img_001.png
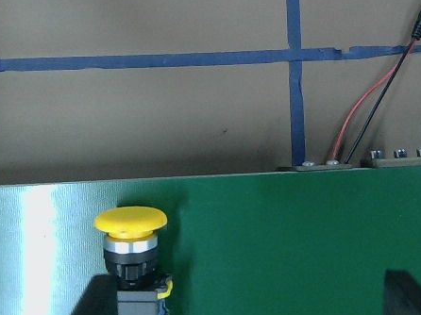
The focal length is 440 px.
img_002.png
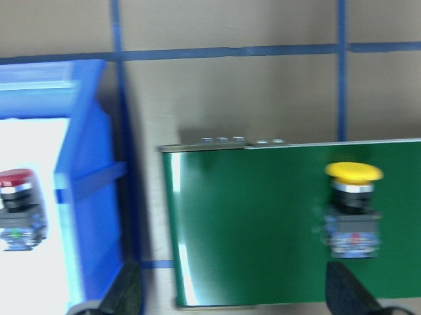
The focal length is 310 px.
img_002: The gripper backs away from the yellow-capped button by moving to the left.
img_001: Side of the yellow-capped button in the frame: left.
